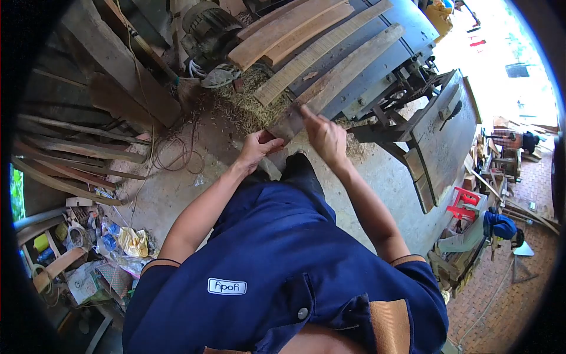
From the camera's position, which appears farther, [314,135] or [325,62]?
[325,62]

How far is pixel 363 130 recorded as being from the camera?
783 millimetres

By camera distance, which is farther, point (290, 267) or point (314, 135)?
point (314, 135)

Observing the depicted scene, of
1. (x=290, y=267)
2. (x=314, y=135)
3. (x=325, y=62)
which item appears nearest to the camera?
(x=290, y=267)

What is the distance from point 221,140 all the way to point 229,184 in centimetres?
92.5

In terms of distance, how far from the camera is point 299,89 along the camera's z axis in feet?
1.489

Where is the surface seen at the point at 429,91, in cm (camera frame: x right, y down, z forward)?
(61.7, -38.3, 54.3)

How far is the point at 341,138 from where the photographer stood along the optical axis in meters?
0.400

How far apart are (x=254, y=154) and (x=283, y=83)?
206 mm

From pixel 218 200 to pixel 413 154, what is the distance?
1.962 ft

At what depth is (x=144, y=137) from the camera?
1.039 meters

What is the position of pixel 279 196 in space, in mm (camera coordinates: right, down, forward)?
(-20, 37, 381)

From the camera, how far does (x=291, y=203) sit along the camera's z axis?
1.223 ft

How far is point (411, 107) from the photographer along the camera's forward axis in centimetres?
135.6

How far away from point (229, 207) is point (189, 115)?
3.440 ft

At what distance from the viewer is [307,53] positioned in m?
0.425

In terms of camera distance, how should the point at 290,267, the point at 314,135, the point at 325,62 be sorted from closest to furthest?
the point at 290,267, the point at 314,135, the point at 325,62

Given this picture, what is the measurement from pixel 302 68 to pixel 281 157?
32.69 inches

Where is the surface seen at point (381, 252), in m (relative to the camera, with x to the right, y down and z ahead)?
(0.192, 0.153, 0.317)

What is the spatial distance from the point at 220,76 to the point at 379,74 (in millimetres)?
1007

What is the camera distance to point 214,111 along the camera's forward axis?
1.130m

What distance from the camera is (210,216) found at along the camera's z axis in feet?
1.080
